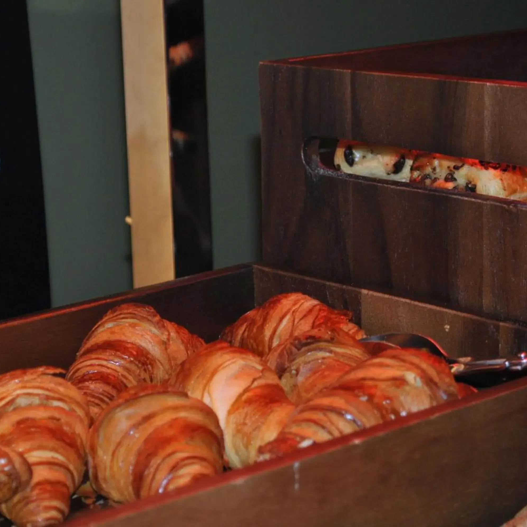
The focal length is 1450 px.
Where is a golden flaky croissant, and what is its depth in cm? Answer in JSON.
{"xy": [368, 399], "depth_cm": 88.4}
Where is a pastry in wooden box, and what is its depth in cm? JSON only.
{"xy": [128, 352], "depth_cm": 103.9}
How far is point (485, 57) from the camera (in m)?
1.371
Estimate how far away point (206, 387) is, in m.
0.959
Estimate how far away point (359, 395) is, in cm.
88.6
